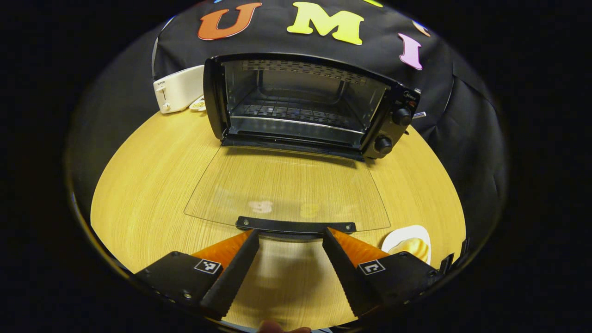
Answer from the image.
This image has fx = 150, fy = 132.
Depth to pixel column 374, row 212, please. 20.1 cm
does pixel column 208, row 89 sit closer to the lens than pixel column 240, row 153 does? yes
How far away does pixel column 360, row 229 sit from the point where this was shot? 18.1 cm
